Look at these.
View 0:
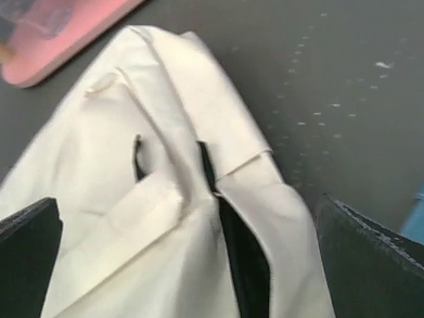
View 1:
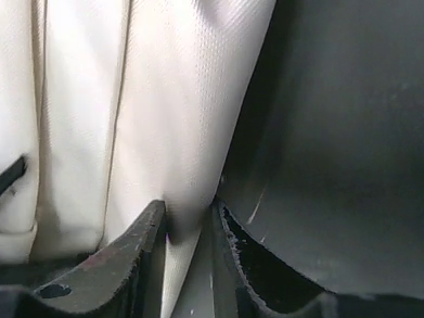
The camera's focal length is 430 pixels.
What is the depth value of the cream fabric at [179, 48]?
Maybe 11.9 cm.

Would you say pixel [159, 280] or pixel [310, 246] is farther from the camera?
Pixel [310, 246] is the farther one.

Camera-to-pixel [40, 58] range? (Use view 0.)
Maybe 64.6 cm.

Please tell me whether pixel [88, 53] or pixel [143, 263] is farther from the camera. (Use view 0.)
Pixel [88, 53] is more distant.

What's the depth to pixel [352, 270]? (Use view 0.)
Roughly 11.9 cm.

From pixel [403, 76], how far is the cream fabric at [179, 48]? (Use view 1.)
roughly 6.3 cm

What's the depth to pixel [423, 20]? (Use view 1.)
It's about 11.3 cm away.

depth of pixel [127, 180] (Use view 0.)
Pixel [127, 180] sits about 34.5 cm away.

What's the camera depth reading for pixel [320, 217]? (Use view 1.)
That's 14.2 cm.

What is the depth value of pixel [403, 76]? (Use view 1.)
Roughly 11.8 cm.

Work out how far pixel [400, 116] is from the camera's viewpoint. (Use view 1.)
About 12.0 cm from the camera.

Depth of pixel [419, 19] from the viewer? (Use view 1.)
That's 11.4 cm.

